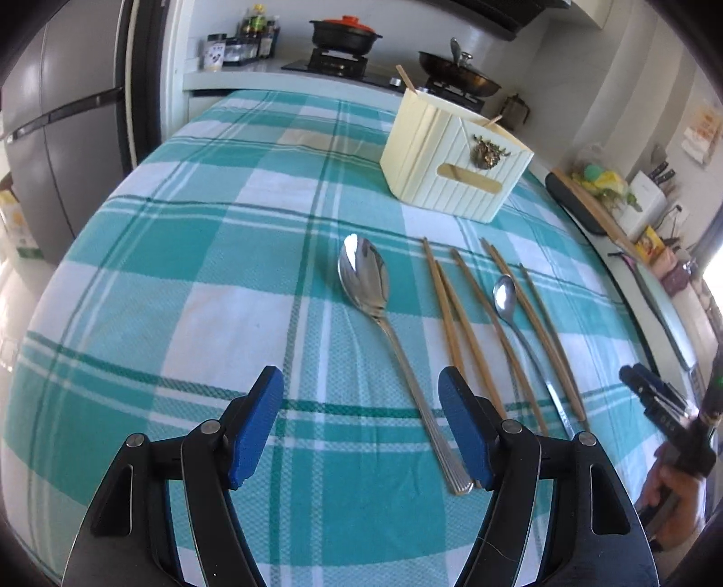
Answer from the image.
1. Tell me which of the point at (175,428) and the point at (400,386) is more distant from the lens. Return JSON.
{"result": "point at (400,386)"}
2. Guess how far the point at (133,323) is from the lens. Report lengths in inches. Return JSON.
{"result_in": 5.7}
3. How far from the camera would you say the point at (258,481) is, in inches? Return JSON.
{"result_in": 4.6}
4. Answer this for the image: the point at (363,250) closer to the camera than the point at (363,398)? Return JSON.
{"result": false}
5. how far away is the point at (236,308) from the camera in this shot
Report lengths in inches. Return JSON.
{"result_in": 7.0}
